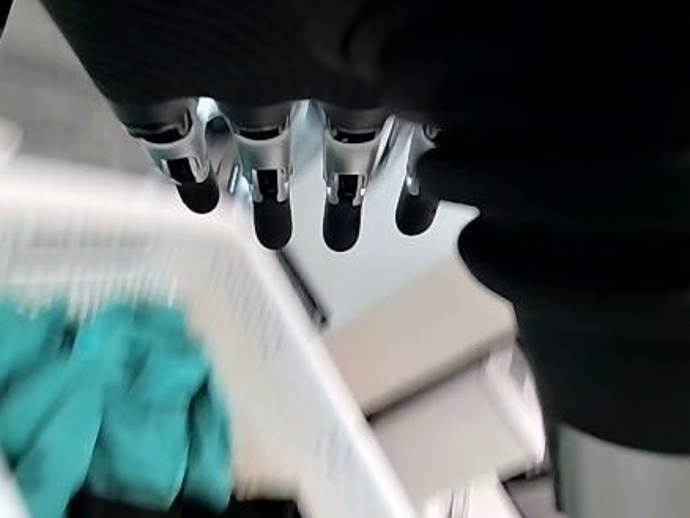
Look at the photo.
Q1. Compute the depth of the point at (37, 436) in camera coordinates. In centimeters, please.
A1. Maybe 25.4 centimeters.

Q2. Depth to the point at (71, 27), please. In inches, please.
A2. Looks like 2.9 inches.

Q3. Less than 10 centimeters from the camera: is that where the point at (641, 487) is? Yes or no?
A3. Yes.

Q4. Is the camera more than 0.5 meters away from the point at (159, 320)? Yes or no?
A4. No.

